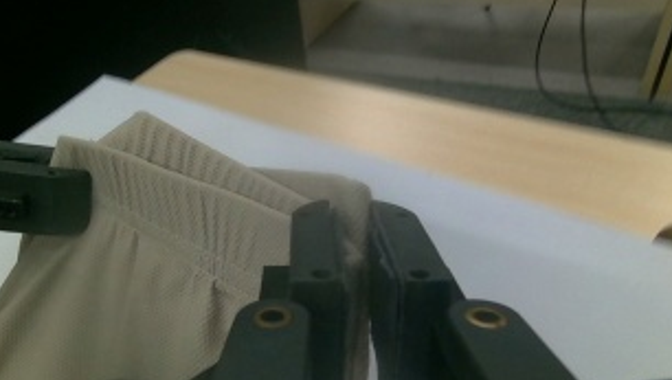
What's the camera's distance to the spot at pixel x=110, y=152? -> 16.4 centimeters.
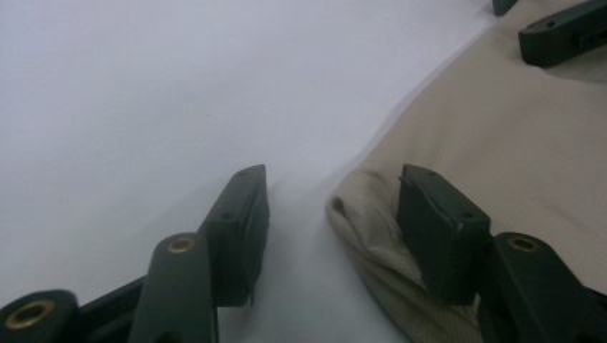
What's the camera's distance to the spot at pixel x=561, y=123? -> 16.0 centimeters.
